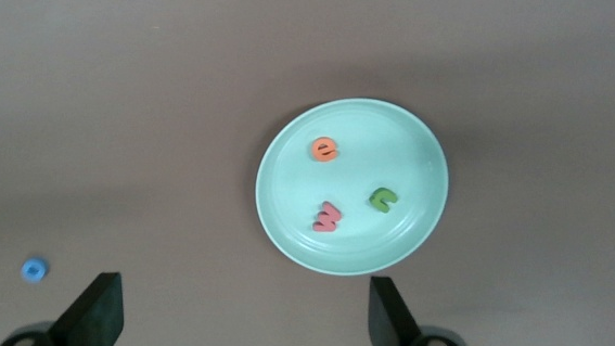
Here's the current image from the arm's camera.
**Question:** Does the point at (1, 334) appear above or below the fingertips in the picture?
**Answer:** In the picture, the point at (1, 334) is below the fingertips.

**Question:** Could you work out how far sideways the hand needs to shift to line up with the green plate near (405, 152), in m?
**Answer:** Just about 0.147 meters right.

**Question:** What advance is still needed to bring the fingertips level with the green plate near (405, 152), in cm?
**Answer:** Approximately 27.7 centimeters.

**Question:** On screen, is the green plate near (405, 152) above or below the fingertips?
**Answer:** In the shot, the green plate near (405, 152) is above the fingertips.

